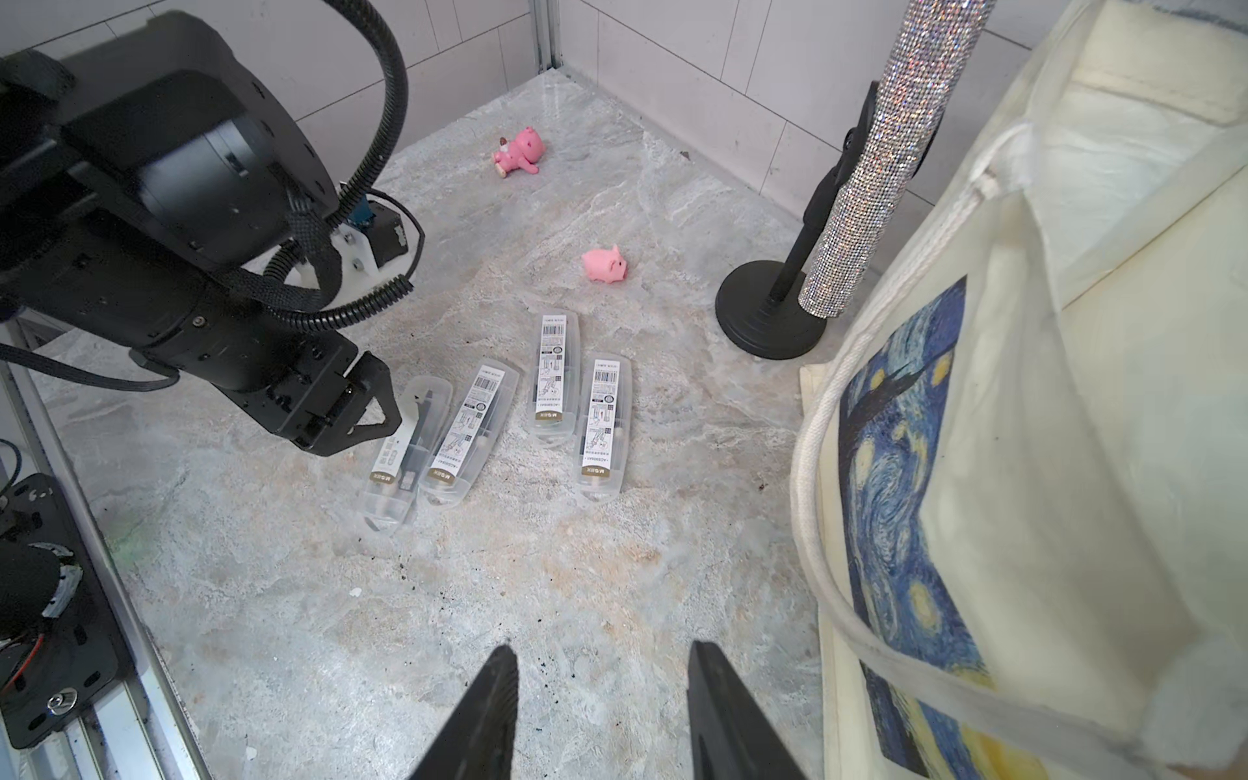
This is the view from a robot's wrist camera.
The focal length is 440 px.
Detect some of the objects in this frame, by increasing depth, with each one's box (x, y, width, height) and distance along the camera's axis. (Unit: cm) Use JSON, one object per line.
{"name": "rhinestone tube", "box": [799, 0, 196, 317], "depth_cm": 22.6}
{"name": "clear plastic case", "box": [574, 352, 58, 150], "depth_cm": 38.7}
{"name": "clear plastic case", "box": [362, 376, 90, 156], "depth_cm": 38.8}
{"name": "clear plastic case", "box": [528, 309, 52, 138], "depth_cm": 40.7}
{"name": "clear plastic case", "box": [417, 359, 104, 149], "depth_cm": 40.8}
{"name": "black round-base stand", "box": [715, 260, 112, 100], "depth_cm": 44.3}
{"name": "pink toy figurine", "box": [582, 246, 45, 37], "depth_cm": 47.9}
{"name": "pink toy figurine", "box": [493, 127, 52, 51], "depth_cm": 55.1}

